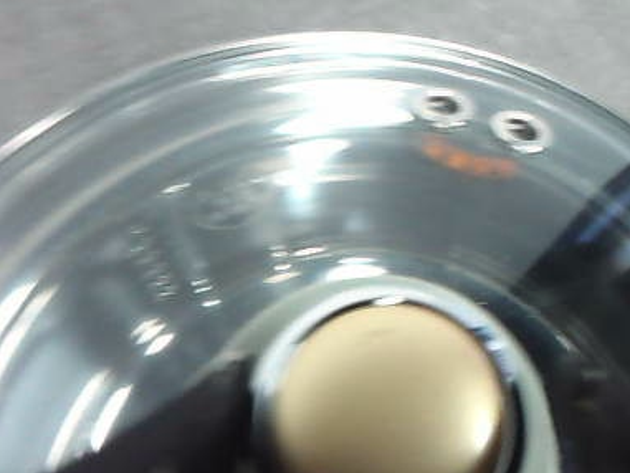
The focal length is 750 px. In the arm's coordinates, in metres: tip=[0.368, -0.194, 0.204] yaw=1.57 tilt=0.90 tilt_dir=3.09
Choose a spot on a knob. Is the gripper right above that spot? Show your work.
Knob: pixel (387, 425)
Spot straight below the gripper: (407, 377)
Error right in the picture ≈ -0.003 m
Error up in the picture ≈ -0.010 m
Picture right, in the arm's axes = (cos(yaw), sin(yaw)) = (cos(1.57), sin(1.57)) = (0.001, 1.000)
Picture up, in the arm's axes = (-sin(yaw), cos(yaw)) = (-1.000, 0.001)
Move = error right × picture right + error up × picture up = -0.003 × (0.001, 1.000) + (-0.010) × (-1.000, 0.001) = (0.010, -0.003) m
Goal = tip + move = (0.368, -0.194) + (0.010, -0.003) = (0.378, -0.197) m
Length of the move = √(0.010² + (-0.003)²) = 0.010 m
Lined up (within 0.02 m)? 0.010 < 0.02, so yes
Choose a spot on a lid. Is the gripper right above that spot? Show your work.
Lid: pixel (281, 159)
Spot straight below the gripper: (407, 377)
Error right in the picture ≈ -0.033 m
Error up in the picture ≈ 0.083 m
Picture right, in the arm's axes = (cos(yaw), sin(yaw)) = (cos(1.57), sin(1.57)) = (0.001, 1.000)
Picture up, in the arm's axes = (-sin(yaw), cos(yaw)) = (-1.000, 0.001)
Move = error right × picture right + error up × picture up = -0.033 × (0.001, 1.000) + 0.083 × (-1.000, 0.001) = (-0.083, -0.033) m
Goal = tip + move = (0.368, -0.194) + (-0.083, -0.033) = (0.285, -0.227) m
Length of the move = √((-0.083)² + (-0.033)²) = 0.089 m
Lined up (within 0.02 m)? 0.089 ≥ 0.02, so no
